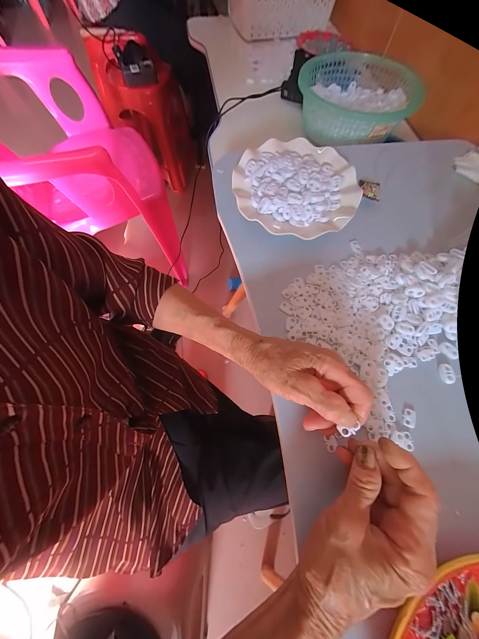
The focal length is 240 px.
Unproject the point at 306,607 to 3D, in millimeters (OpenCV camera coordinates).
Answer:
(45, 191, 157)

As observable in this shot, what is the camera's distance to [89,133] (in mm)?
906

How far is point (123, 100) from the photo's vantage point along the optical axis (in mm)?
1073

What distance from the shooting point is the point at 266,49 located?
62.6 centimetres

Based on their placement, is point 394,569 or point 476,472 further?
point 476,472

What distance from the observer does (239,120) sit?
560 millimetres

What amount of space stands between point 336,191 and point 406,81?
316 millimetres

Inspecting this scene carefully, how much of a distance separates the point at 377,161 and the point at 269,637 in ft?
1.828

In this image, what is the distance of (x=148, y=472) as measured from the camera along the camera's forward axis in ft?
1.085

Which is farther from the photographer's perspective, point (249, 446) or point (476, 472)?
point (249, 446)

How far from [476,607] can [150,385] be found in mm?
388

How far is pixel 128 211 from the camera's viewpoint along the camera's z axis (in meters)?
0.719

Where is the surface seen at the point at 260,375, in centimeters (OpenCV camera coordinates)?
(1.9, 5.1, 21.3)

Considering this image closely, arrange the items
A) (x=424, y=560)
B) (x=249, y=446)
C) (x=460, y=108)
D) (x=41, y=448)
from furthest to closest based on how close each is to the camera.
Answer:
(x=460, y=108), (x=249, y=446), (x=41, y=448), (x=424, y=560)

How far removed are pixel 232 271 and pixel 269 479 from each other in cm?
83.4

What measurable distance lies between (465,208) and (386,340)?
30.4cm

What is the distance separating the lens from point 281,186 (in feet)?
1.081

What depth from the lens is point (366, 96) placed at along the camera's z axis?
0.496m

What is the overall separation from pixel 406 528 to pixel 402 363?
0.162 meters

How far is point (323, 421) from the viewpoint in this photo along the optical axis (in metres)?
0.214

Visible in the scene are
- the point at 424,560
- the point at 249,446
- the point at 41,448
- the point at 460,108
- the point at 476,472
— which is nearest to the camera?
the point at 424,560

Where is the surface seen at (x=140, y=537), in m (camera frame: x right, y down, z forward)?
(-0.127, 0.280, 0.303)

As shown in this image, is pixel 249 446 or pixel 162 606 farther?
pixel 162 606
